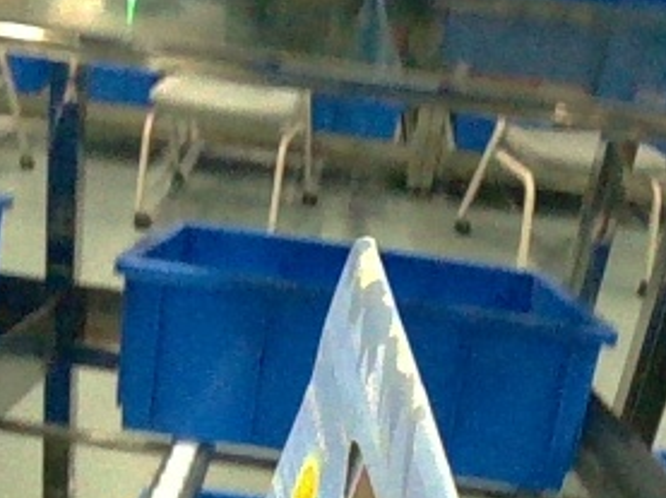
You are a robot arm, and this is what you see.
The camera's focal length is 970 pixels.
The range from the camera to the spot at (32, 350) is 43.5 inches.
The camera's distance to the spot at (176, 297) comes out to 35.4 inches.
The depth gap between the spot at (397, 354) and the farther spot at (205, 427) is 31.9 inches.
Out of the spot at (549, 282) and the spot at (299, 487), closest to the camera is the spot at (299, 487).
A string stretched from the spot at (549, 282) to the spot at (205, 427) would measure 18.0 inches.
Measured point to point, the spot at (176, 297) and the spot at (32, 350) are 11.7 inches apart.
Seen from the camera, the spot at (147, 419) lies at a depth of 36.5 inches.
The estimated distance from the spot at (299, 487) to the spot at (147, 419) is 31.0 inches.
